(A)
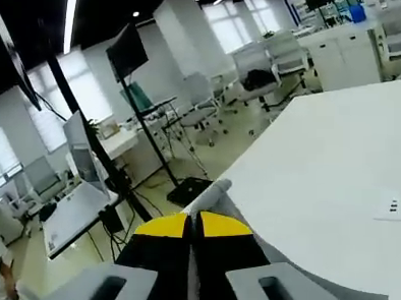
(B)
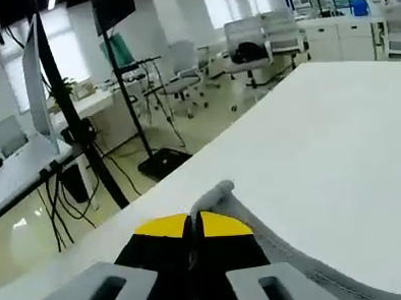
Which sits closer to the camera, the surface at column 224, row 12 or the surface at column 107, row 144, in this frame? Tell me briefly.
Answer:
the surface at column 107, row 144
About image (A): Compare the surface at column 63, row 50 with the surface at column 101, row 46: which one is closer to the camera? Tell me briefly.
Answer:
The surface at column 63, row 50.
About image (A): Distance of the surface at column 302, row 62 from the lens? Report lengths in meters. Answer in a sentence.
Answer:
It's about 2.24 metres away.
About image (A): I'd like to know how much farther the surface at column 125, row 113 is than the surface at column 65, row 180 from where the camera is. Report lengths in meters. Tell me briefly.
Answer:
Looks like 1.43 metres.
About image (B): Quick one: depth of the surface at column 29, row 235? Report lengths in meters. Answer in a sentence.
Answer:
I'd say 1.52 metres.
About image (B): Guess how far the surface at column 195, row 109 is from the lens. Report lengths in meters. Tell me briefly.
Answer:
Roughly 2.98 metres from the viewpoint.
